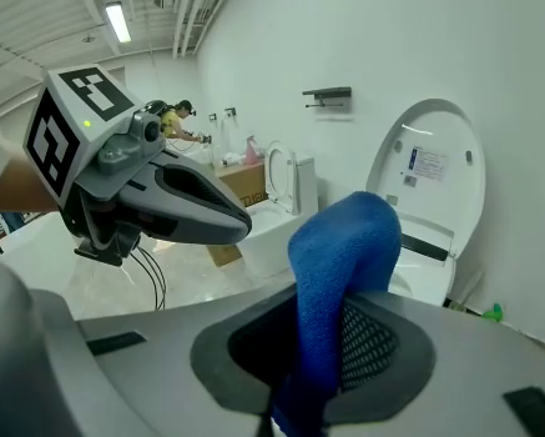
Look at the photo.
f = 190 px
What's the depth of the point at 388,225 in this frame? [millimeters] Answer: About 94 mm.
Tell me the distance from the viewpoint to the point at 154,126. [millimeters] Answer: About 148 mm.
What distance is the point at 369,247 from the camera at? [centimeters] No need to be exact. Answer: About 9 cm.
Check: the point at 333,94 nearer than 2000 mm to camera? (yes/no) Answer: Yes.
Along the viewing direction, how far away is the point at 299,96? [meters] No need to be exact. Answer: About 1.12 m.
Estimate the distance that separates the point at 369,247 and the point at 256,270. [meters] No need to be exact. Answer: About 1.26 m.
